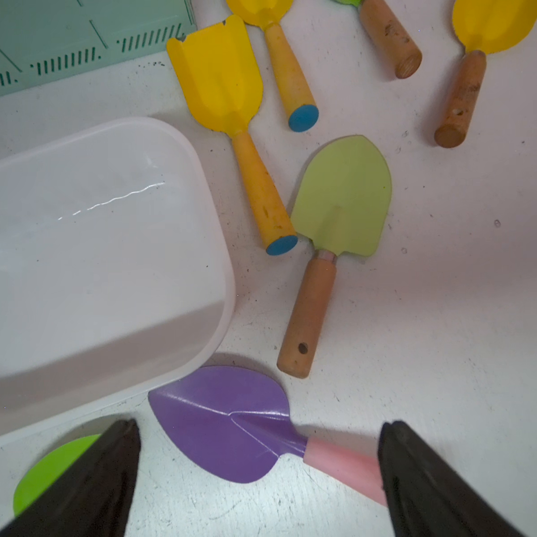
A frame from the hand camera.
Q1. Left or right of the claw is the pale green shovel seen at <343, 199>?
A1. Easy: right.

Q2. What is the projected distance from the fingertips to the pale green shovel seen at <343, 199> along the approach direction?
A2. Approximately 0.186 metres.

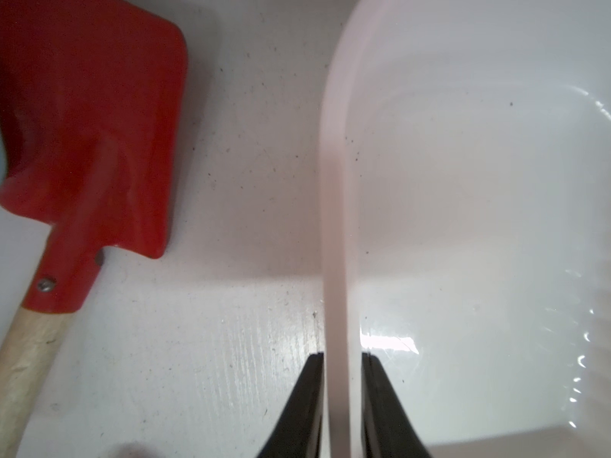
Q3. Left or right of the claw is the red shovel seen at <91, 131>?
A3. Easy: left.

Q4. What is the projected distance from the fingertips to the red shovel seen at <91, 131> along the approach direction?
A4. Approximately 0.049 metres.

